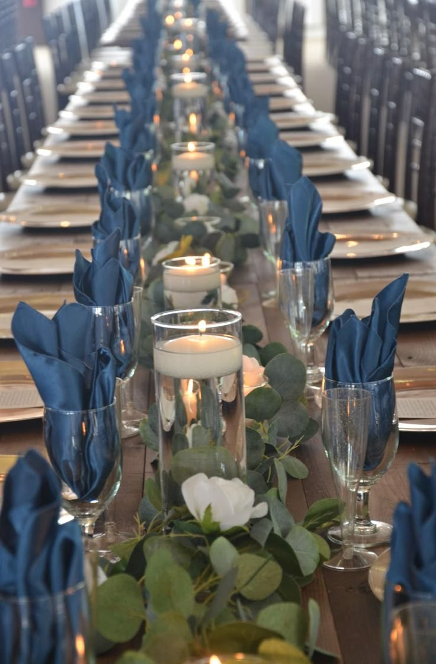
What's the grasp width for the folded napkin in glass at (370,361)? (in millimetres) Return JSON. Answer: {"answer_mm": 68}
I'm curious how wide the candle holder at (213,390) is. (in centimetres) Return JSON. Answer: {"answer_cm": 8.3}
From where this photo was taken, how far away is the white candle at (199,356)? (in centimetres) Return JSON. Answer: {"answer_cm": 145.0}
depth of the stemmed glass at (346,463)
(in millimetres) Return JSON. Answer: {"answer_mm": 1444}
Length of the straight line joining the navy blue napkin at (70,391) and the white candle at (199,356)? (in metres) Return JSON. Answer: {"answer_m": 0.126}
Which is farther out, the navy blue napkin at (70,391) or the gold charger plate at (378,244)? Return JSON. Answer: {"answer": "gold charger plate"}
